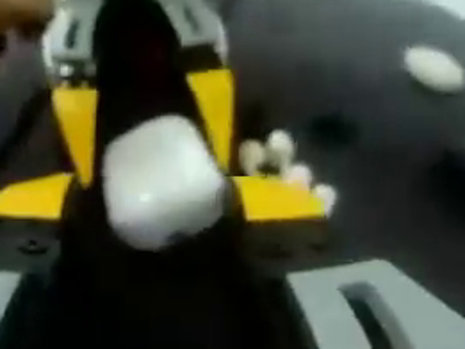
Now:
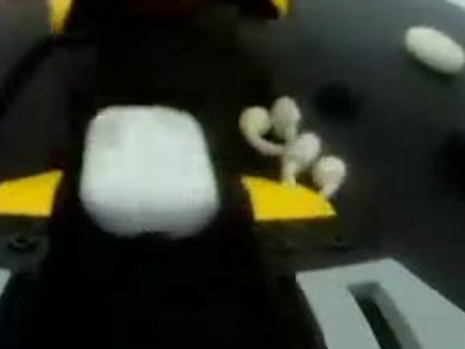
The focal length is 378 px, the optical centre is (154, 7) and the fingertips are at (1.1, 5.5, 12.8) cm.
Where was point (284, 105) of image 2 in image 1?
[277, 139]
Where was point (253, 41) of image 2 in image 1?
[252, 70]
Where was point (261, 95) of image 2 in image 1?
[256, 124]
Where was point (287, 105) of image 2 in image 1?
[281, 138]
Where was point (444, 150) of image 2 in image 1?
[439, 167]
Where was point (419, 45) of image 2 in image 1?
[418, 66]
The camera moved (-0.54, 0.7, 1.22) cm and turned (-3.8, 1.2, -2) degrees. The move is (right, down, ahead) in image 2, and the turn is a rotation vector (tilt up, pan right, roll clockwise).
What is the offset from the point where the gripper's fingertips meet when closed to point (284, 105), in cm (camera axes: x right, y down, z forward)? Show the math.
Match in image 1: (277, 139)
Lens distortion: significant, but it mostly cancels in the depth
With the camera's turn undone = (277, 139) rotated by (3.8, -1.2, 2) degrees = (262, 115)
Shift in x = 262 - 284 = -22 px
Pixels from centre = 262 - 154 = 108 px
Depth = (focal length * move right - pixels from centre * move ahead) / shift = (378 * (-0.54) - 108 * 1.22) / (-22) = (-204.12 - 131.76) / (-22) = -335.88 / (-22) = 15.3 cm
Right of the camera ~ 5.6 cm
Down from the camera ~ 4.3 cm
From the fingertips = (right, down, depth) - fingertips = (5.6, 4.3, 15.3) - (1.1, 5.5, 12.8) = (4.5, -1.2, 2.5) cm
Is that point where the fingertips would close? no
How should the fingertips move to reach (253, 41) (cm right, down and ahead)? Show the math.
Match in image 1: (252, 70)
Lens distortion: small
With the camera's turn undone = (252, 70) rotated by (3.8, -1.2, 2) degrees = (241, 47)
Shift in x = 241 - 253 = -12 px
Pixels from centre = 241 - 154 = 87 px
Depth = (focal length * move right - pixels from centre * move ahead) / shift = (378 * (-0.54) - 87 * 1.22) / (-12) = (-204.12 - 106.14) / (-12) = -310.26 / (-12) = 25.9 cm
Right of the camera ~ 7.0 cm
Down from the camera ~ 2.4 cm
From the fingertips = (right, down, depth) - fingertips = (7.0, 2.4, 25.9) - (1.1, 5.5, 12.8) = (5.9, -3.1, 13.1) cm
Is that point where the fingertips would close? no
